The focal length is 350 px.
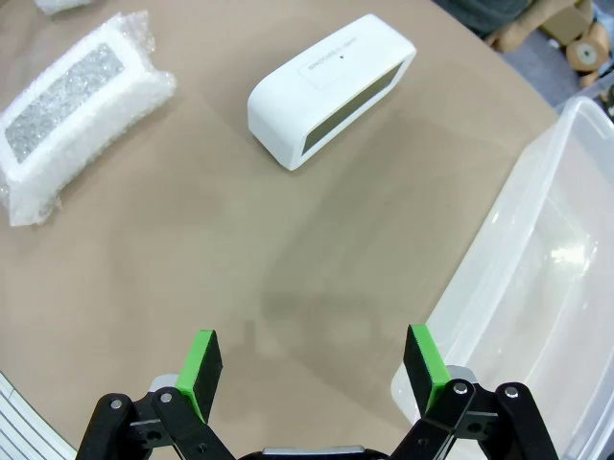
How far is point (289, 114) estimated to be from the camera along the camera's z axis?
210 millimetres

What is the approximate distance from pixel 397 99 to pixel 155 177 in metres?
0.23

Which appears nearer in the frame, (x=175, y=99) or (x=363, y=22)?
(x=363, y=22)

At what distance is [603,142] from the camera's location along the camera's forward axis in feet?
0.78

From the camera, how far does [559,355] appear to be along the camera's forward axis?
11.38 inches

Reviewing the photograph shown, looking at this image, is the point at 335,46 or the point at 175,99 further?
the point at 175,99

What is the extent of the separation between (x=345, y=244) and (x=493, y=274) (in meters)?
0.12

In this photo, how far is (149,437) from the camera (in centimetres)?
8.8

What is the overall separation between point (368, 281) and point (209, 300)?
0.12 m

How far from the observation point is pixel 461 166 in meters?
0.30

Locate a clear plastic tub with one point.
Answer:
(538,279)

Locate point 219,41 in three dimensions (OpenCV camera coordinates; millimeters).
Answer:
(-82, -182, 284)

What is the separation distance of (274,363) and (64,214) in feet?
0.69

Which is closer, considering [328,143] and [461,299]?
[461,299]

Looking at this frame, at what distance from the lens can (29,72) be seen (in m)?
0.25

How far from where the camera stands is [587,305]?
299 millimetres

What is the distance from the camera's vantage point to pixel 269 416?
24.6cm

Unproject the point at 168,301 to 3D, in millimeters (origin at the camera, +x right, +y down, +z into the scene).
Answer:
(-105, 49, 247)

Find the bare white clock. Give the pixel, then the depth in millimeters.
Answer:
[330, 88], 214 millimeters
